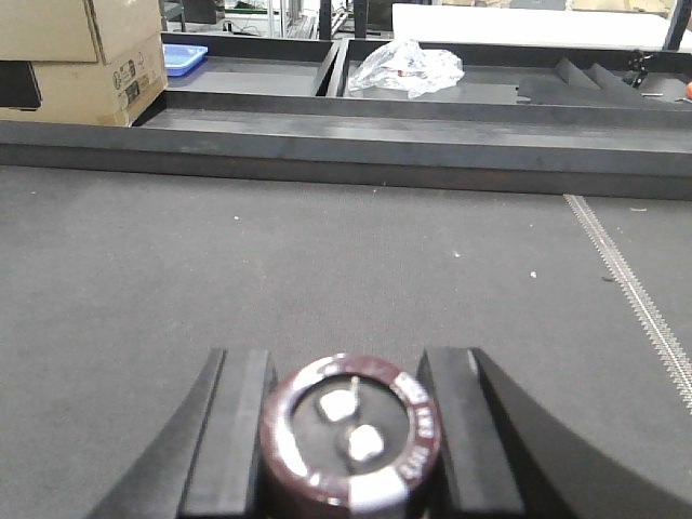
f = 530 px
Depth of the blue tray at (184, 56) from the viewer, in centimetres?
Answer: Roughly 153.4 centimetres from the viewpoint.
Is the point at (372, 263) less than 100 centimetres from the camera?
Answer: Yes.
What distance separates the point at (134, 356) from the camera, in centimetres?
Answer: It's 52.3 centimetres away.
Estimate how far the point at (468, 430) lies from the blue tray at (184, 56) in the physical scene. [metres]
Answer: My estimate is 1.622 metres.
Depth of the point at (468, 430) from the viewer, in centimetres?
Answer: I'd say 8.9 centimetres.
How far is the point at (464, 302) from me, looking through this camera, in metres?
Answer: Estimated at 0.596 metres.
